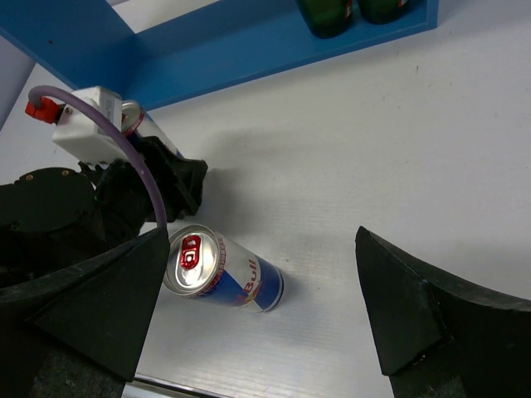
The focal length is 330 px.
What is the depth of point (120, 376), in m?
0.104
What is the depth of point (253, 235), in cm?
37.1
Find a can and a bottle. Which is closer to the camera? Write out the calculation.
Can: at (211, 269), depth ≈ 22.2 cm
Bottle: at (327, 16), depth ≈ 40.6 cm
Comparison: 22.2 < 40.6
Closer to the camera: can
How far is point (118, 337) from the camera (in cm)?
10.2
